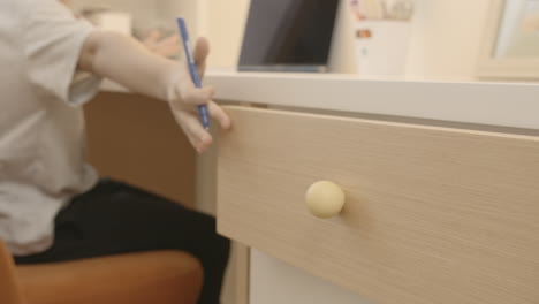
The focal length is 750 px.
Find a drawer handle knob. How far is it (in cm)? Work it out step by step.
Position in the image: (325, 199)
Edges: (305, 195), (343, 203)
Span in the image = √((343 − 305)² + (203 − 195)²) = 39 px
True span ≈ 3.6 cm
Distance = focal length × true span / span in the image = 750 × 3.6 / 39 = 69.2 cm
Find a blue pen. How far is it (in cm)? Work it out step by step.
Position in the image: (192, 69)
Edges: (180, 19), (207, 128)
Span in the image = √((207 − 180)² + (128 − 19)²) = 112 px
True span ≈ 12.3 cm
Distance = focal length × true span / span in the image = 750 × 12.3 / 112 = 82.4 cm
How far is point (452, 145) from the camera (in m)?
0.638
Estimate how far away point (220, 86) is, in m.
0.885
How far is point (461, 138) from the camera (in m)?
0.632
